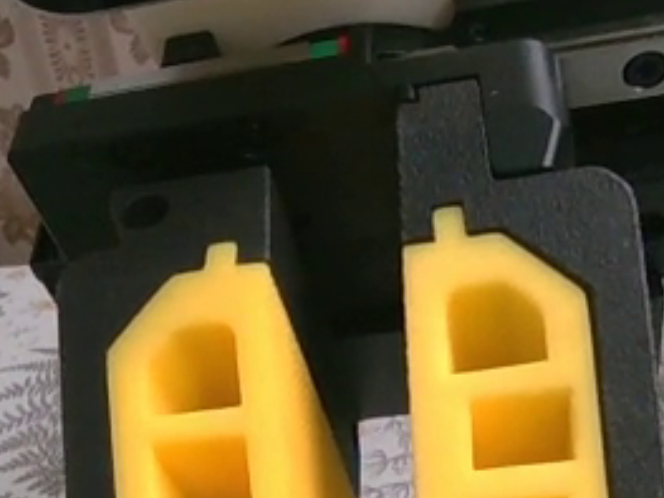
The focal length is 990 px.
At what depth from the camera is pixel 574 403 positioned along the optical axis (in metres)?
0.10

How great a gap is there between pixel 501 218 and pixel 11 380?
558mm

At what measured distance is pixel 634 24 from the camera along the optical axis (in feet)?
0.43

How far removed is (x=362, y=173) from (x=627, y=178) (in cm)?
3.8

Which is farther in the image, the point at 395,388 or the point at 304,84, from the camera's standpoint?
the point at 395,388

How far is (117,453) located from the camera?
0.351 feet

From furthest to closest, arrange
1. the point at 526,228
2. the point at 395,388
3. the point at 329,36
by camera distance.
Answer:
1. the point at 395,388
2. the point at 329,36
3. the point at 526,228

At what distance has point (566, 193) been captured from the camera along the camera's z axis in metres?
0.11

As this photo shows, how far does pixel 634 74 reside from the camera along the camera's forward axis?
13.2cm

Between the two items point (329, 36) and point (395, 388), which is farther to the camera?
point (395, 388)

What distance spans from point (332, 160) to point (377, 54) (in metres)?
0.01

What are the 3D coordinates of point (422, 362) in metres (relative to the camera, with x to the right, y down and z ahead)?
(0.010, 0.012, 0.104)

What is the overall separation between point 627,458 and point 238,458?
0.04 m

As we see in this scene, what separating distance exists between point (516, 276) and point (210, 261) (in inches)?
1.38

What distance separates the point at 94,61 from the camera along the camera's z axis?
0.73 metres

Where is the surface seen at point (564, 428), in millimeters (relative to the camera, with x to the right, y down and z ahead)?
(25, 19, 103)

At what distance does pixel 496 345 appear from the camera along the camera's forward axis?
0.11m

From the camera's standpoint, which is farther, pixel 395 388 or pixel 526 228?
pixel 395 388

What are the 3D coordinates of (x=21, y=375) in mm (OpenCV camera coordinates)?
(-197, 81, 620)

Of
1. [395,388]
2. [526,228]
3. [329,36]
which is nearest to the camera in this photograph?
[526,228]

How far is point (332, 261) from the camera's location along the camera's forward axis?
0.463 feet

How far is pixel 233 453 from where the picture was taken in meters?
0.11

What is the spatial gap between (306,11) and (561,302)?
0.06m
